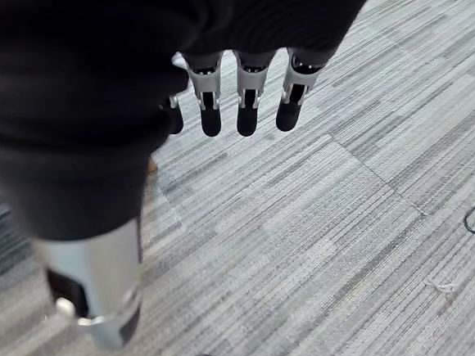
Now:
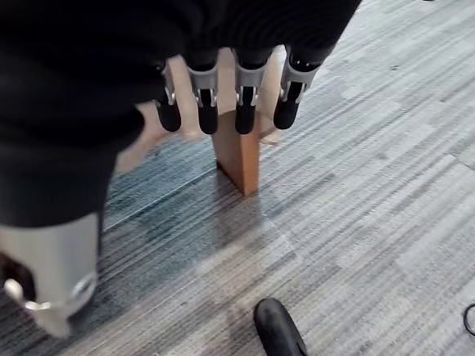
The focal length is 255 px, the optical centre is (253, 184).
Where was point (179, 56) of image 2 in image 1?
on the gripper
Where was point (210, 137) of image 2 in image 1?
hidden
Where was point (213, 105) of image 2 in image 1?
on the gripper
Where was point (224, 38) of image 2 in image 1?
on the gripper
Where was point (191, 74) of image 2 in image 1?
on the gripper
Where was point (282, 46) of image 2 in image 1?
on the gripper
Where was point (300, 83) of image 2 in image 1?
on the gripper
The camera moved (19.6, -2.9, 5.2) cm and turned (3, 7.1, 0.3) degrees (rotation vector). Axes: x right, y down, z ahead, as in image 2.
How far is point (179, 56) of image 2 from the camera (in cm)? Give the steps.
Match in image 1: it moves with the camera, so can't triangulate
Depth ≈ 9.4 cm
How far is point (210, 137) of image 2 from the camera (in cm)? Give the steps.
Match in image 1: hidden, so can't triangulate
Depth ≈ 73.6 cm
